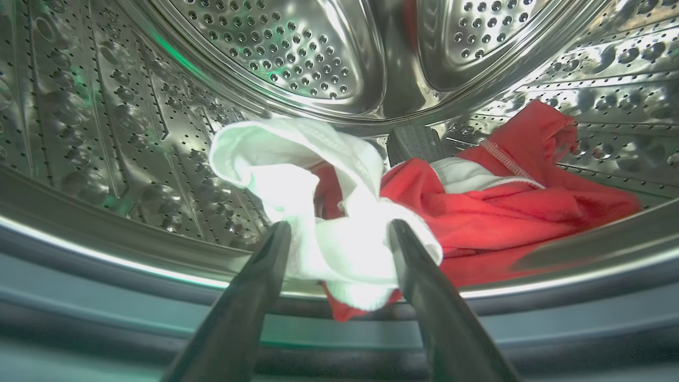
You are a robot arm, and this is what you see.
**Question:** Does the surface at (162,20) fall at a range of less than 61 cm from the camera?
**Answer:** Yes.

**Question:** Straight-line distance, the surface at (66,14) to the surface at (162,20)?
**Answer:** Approximately 8.2 cm.

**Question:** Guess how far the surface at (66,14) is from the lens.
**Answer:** Approximately 22.2 cm.

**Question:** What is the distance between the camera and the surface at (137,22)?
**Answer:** Approximately 26.0 cm.

